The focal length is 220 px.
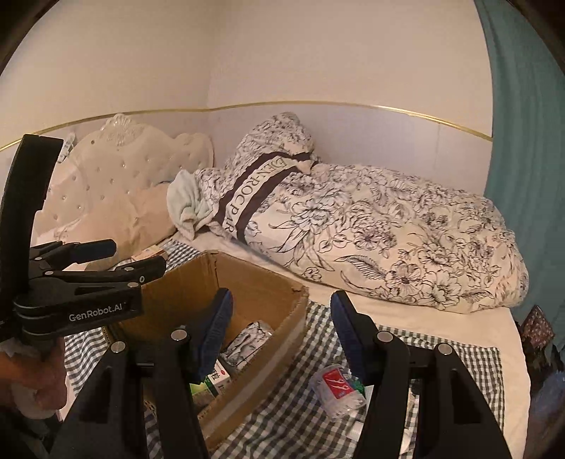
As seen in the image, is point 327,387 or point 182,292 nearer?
point 327,387

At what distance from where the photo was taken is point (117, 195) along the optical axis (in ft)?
3.569

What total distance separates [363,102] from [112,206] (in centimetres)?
132.9

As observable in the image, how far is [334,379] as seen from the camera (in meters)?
0.272

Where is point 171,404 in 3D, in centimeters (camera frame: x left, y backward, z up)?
(3.3, -4.4, -4.9)

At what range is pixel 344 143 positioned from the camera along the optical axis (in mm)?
1142

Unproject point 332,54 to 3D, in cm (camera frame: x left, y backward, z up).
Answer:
(-30.5, -94.6, 110.7)

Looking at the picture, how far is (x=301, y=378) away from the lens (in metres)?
0.327

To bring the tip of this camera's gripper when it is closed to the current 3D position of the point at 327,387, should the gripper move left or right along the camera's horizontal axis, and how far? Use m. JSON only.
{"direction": "right", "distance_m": 0.067}

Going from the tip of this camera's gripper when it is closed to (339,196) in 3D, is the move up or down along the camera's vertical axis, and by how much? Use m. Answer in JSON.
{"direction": "up", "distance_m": 0.155}

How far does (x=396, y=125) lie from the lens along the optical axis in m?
0.942

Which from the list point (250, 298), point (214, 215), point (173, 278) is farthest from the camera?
point (214, 215)

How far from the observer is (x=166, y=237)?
29.51 inches

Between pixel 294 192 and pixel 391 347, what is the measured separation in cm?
57.4

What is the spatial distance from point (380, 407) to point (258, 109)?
1639 mm

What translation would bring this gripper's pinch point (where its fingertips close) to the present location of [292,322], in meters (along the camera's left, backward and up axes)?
(-0.014, -0.155, -0.080)

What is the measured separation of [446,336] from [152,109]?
1.968 m

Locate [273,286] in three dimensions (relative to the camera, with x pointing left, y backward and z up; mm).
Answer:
(15, -367, -83)

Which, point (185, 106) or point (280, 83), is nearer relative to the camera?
point (280, 83)

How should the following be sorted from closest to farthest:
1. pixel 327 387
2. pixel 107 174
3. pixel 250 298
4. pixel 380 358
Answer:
pixel 380 358 < pixel 327 387 < pixel 250 298 < pixel 107 174

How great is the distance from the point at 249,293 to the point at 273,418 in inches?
9.38

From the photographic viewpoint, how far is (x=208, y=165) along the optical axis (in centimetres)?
171.0

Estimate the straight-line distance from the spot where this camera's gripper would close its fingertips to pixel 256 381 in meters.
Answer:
0.164

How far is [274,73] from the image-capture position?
1.189 meters

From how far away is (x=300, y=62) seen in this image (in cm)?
106.7

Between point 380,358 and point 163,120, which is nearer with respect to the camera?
point 380,358

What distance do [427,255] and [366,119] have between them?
88.5 cm
